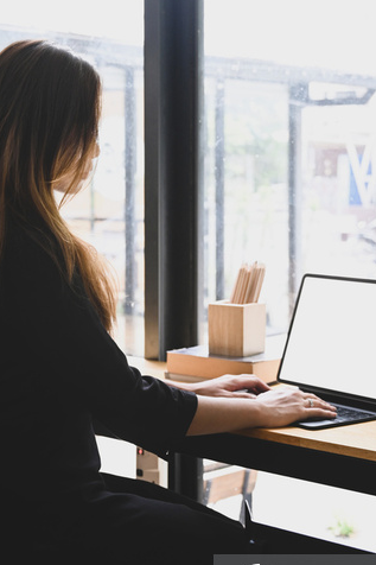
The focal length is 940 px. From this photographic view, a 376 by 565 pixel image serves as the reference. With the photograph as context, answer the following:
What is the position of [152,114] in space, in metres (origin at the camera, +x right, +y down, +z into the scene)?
(-0.10, -0.47, 2.60)

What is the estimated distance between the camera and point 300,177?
7.89 ft

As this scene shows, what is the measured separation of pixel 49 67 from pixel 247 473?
128cm

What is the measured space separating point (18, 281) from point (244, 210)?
3.61 feet

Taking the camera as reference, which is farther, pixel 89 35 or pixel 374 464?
pixel 89 35

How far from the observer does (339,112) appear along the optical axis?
2.31m

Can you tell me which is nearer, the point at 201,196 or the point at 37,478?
the point at 37,478

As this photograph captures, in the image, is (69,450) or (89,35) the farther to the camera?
(89,35)

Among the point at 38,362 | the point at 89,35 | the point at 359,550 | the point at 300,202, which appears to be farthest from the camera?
the point at 89,35

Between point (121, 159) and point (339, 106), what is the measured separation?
75 cm

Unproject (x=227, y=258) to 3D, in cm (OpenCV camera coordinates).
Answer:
(11, -7, 259)

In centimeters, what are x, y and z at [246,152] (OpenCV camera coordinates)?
(16, -35, 251)

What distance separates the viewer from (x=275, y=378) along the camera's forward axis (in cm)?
218

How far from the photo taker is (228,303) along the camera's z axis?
7.34 feet

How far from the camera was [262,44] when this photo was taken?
2454 mm

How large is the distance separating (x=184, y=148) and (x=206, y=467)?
876mm

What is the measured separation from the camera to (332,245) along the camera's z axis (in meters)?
2.34

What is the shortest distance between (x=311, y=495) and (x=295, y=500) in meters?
0.05

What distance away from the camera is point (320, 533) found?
2302 mm

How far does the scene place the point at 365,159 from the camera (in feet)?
7.44

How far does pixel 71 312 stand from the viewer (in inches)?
59.9

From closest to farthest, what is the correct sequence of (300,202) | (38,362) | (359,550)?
(38,362) < (359,550) < (300,202)

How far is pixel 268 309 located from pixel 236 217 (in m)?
0.27
